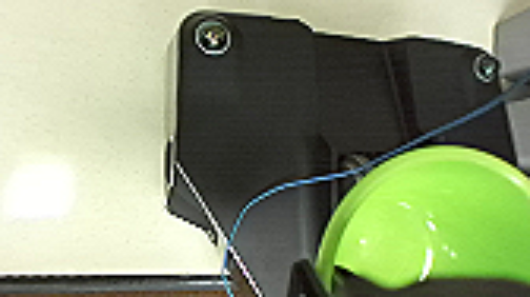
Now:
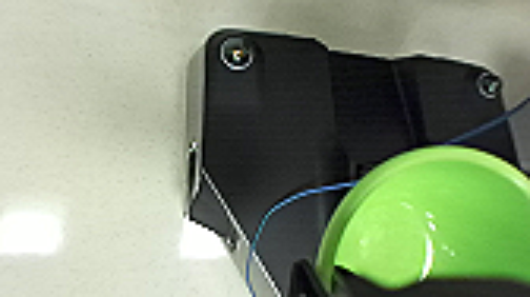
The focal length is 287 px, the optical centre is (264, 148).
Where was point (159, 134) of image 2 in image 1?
[141, 123]
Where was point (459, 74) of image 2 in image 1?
[454, 56]
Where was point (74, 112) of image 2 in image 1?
[50, 101]
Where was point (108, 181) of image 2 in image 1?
[90, 173]
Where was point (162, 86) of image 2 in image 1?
[143, 73]
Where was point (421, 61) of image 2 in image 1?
[414, 42]
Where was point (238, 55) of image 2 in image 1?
[215, 38]
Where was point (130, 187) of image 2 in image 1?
[113, 179]
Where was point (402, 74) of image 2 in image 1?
[392, 56]
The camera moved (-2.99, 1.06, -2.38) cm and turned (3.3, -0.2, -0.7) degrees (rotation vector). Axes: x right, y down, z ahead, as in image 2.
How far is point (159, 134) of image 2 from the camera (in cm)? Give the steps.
In image 1: (141, 123)
Lens distortion: small
Without the rotation = (141, 123) rotated by (-3.3, 0.2, 0.7) degrees = (143, 138)
Disparity in x = 143 - 159 = -16 px
Pixels from centre = 143 - 264 = -121 px
Depth = (focal length × move right - pixels from centre × move ahead) / disparity = (287 × (-2.99) - (-121) × (-2.38)) / (-16) = (-858.13 - 287.98) / (-16) = -1146.11 / (-16) = 71.6 cm
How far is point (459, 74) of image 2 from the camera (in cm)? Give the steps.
In image 1: (454, 56)
Lens distortion: small
Without the rotation = (454, 56) rotated by (-3.3, 0.2, 0.7) degrees = (453, 76)
Disparity in x = 453 - 459 = -6 px, too small to triangulate
Depth ≈ 60.3 cm
